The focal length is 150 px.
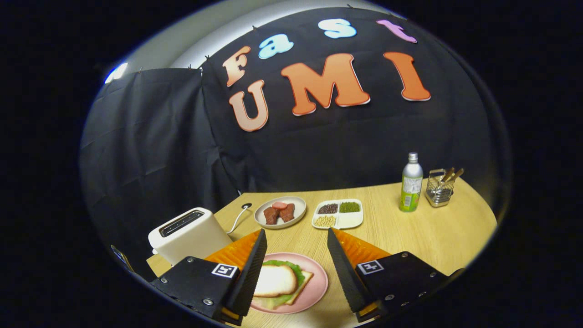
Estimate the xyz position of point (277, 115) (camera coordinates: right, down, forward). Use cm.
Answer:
(-10.4, -34.8, 77.2)

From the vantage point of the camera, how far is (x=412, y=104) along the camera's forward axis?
43.9 centimetres

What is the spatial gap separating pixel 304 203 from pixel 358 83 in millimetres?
640

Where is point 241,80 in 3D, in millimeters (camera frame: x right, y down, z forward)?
(-360, -681, 775)

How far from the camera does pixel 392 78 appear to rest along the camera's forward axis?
0.431 meters

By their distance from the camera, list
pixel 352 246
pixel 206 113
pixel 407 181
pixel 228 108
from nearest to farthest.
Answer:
pixel 352 246, pixel 407 181, pixel 228 108, pixel 206 113

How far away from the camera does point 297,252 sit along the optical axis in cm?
34.0

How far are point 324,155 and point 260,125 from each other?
43.3cm

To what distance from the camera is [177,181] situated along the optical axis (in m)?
0.824

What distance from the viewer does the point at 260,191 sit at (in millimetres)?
1113

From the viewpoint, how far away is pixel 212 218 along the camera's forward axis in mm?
318

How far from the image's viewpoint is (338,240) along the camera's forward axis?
112 mm

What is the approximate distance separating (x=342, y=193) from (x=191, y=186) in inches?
40.73

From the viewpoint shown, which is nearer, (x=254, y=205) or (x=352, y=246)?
(x=352, y=246)

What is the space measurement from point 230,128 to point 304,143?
23.84 inches

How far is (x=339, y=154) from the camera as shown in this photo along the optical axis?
0.705m

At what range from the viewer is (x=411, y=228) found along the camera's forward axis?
0.936 feet

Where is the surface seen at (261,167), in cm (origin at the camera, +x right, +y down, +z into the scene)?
(-23.9, -2.1, 100.6)

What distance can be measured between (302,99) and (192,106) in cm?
97.5

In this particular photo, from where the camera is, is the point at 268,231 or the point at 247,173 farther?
the point at 247,173

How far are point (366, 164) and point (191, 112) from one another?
1.341 m

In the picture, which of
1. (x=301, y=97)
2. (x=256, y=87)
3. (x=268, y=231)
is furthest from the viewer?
(x=256, y=87)
